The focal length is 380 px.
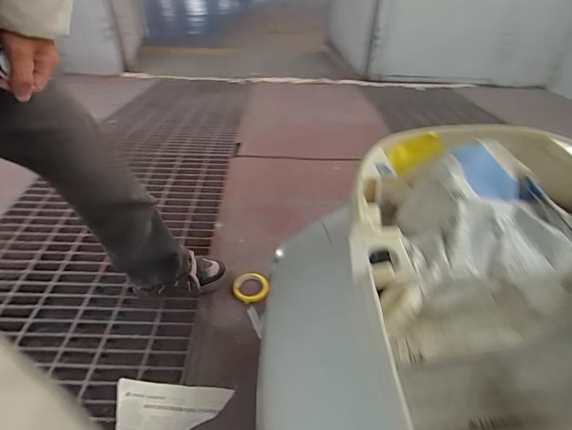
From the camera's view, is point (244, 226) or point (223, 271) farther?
point (244, 226)

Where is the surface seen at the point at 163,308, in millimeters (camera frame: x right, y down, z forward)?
(-331, 254, 1030)

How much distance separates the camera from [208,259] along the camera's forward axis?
107.3cm

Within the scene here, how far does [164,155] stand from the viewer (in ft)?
5.253

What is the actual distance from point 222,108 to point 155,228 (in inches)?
62.71

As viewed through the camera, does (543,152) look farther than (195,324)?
No

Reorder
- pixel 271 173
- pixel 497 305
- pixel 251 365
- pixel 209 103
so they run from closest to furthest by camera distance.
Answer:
pixel 497 305, pixel 251 365, pixel 271 173, pixel 209 103

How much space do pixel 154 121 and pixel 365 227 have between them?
2.121m

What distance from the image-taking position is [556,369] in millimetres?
355

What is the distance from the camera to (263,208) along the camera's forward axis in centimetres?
138.0

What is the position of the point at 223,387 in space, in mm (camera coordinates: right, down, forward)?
(-143, 396, 874)

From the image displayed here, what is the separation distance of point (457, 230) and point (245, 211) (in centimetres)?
112.8

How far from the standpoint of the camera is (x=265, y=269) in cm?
112.6

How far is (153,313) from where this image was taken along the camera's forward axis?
3.346 ft

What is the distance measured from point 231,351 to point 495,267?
79.7cm

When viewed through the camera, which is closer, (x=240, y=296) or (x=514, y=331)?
(x=514, y=331)

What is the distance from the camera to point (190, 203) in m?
1.370

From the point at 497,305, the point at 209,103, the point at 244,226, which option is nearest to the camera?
the point at 497,305

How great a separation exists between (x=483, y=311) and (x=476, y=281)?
0.041m

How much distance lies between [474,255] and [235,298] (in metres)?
0.860

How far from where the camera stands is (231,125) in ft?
6.315

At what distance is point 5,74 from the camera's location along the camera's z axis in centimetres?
44.9

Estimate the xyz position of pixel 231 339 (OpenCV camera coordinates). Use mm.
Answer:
(-137, 316, 965)
